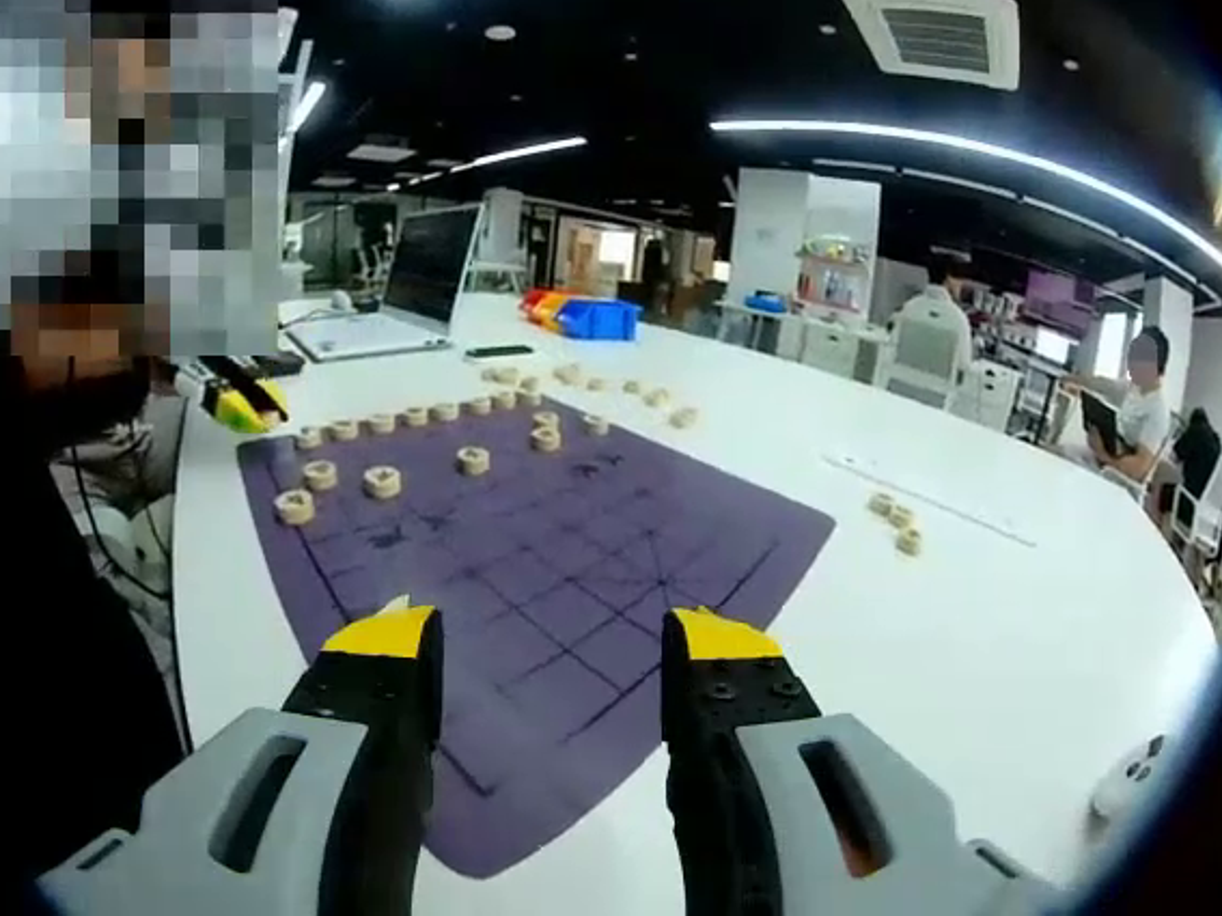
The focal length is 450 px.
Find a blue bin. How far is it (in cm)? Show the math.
Pixel: (587, 317)
Edges: (557, 318), (636, 318)
Span in pixels = 636 − 557 = 79 px
Physical span ≈ 18.4 cm
Distance = focal length × physical span ÷ span in pixels = 450 × 18.4 ÷ 79 = 104.8 cm
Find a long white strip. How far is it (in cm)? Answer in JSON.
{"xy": [815, 128], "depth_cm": 301.7}
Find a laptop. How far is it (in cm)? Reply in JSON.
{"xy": [434, 248], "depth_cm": 85.5}
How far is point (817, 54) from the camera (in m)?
1.93
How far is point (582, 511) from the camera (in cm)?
32.0
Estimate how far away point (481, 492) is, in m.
0.34
